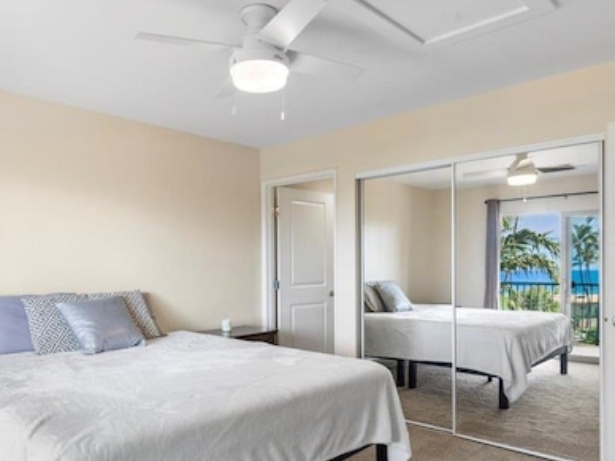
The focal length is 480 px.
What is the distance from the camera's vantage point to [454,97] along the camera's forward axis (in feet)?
11.8

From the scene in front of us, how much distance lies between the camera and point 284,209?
497 centimetres

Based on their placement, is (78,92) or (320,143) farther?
(320,143)

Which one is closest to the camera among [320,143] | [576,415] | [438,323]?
[576,415]

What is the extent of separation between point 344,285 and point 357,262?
0.25 meters

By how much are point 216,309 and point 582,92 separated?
3.34 metres

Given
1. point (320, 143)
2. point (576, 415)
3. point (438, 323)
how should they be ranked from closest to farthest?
1. point (576, 415)
2. point (438, 323)
3. point (320, 143)

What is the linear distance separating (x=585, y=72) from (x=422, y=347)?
7.29 feet

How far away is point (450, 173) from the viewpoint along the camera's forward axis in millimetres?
3705

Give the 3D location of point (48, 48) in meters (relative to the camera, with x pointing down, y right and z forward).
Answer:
(-0.99, -1.42, 2.67)

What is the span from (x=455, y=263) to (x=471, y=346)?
636 mm

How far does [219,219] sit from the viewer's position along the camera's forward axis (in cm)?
462

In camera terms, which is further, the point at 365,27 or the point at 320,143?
the point at 320,143

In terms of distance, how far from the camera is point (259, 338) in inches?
166

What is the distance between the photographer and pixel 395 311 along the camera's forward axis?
4.05m

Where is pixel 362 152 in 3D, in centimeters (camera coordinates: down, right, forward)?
(-66, 47, 423)

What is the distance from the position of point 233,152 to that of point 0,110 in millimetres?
2048

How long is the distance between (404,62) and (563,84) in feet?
3.47

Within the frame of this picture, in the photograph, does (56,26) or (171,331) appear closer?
(56,26)

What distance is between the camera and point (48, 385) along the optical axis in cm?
213

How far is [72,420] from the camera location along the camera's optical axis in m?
1.62

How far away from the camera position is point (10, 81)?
10.3ft

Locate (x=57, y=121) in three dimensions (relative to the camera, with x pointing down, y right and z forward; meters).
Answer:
(-0.80, -1.84, 3.56)
